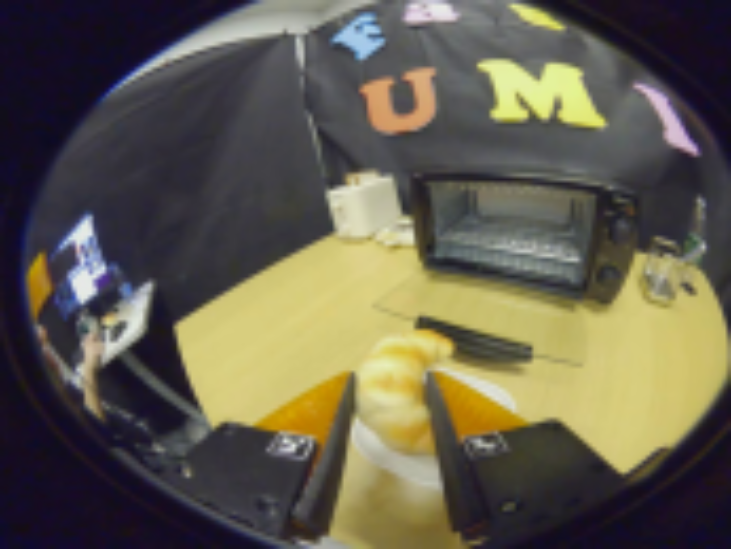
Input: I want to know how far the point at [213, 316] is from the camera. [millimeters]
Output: 522 millimetres
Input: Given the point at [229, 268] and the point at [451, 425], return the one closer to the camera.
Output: the point at [451, 425]
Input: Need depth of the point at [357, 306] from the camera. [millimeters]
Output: 422 millimetres
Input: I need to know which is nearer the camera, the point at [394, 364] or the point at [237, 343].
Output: the point at [394, 364]
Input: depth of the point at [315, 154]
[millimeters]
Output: 838 millimetres
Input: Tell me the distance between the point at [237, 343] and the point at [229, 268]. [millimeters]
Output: 698 millimetres
